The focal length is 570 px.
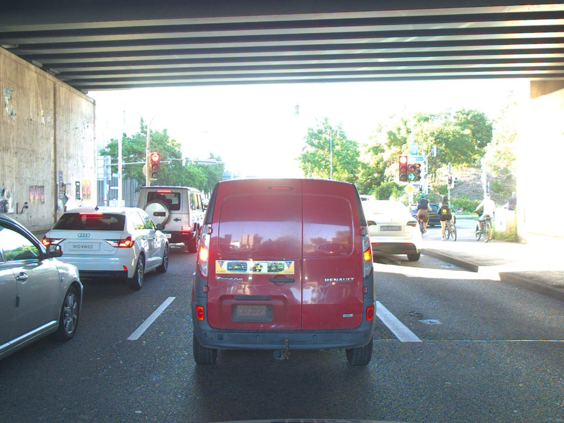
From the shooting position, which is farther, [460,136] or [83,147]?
[460,136]

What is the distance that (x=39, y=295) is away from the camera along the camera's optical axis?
5.40 m

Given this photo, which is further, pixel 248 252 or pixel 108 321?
pixel 108 321

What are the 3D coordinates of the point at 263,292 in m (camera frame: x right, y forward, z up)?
(-0.16, 5.01, -0.68)

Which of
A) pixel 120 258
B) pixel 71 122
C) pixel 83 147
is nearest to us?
pixel 120 258

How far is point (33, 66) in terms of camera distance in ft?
48.6

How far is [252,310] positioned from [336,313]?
75cm

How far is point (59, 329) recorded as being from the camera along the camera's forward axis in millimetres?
6047

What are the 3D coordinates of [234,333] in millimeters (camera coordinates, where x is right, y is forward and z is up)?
(-416, 4991, -1023)

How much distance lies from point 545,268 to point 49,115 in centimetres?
1331

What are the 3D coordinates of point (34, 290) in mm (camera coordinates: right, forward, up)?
(-2313, 5346, -710)

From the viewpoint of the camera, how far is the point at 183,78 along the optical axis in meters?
18.4

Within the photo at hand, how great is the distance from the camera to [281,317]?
16.5 ft

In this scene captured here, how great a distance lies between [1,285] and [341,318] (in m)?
2.86

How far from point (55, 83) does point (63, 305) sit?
39.2 ft

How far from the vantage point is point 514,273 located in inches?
471

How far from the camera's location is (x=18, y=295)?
16.4 feet

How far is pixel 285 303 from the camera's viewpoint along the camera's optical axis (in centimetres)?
505

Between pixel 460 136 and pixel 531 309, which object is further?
pixel 460 136

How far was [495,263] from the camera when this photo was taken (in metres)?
13.7

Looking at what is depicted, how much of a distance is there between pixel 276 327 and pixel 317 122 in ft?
236

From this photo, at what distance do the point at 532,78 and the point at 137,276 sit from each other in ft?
46.3

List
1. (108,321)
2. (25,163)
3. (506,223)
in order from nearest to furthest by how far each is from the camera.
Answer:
(108,321) → (25,163) → (506,223)
